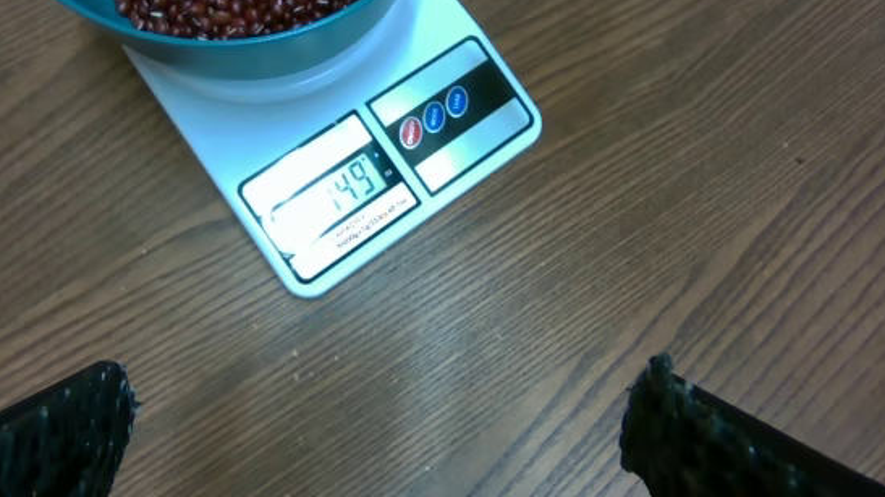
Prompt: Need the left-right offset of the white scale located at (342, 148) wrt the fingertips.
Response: Left: 2.2 centimetres.

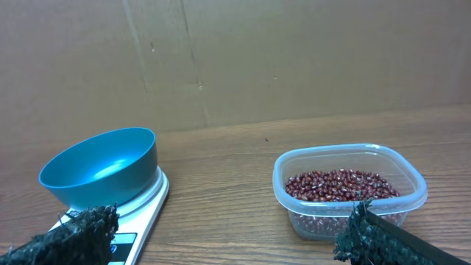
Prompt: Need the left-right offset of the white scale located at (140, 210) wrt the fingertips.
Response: Left: 13.9 centimetres.

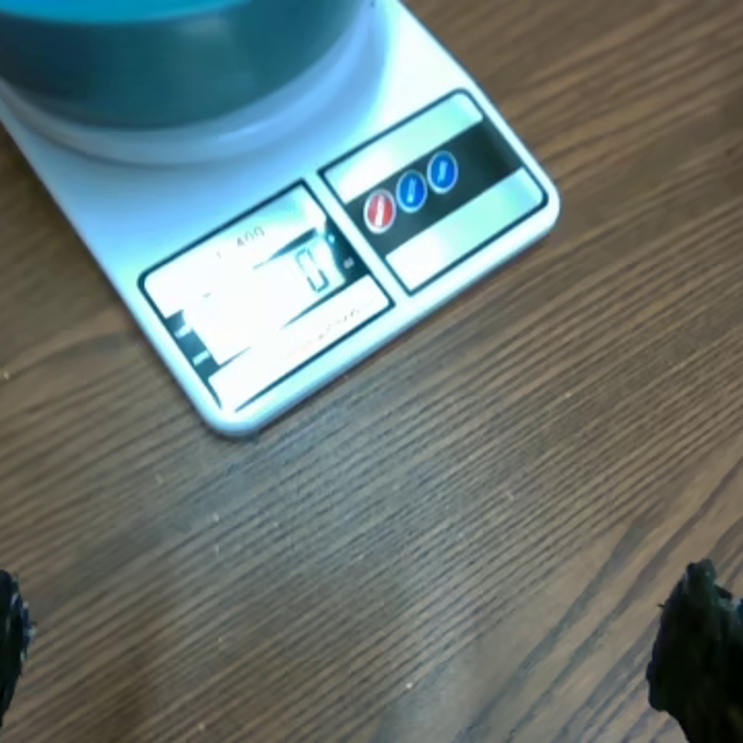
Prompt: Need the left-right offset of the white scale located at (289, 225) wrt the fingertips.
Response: Left: 2.1 centimetres.

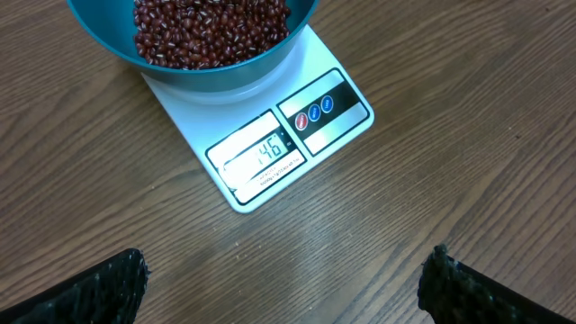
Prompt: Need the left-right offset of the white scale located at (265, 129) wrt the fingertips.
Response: Left: 2.0 centimetres.

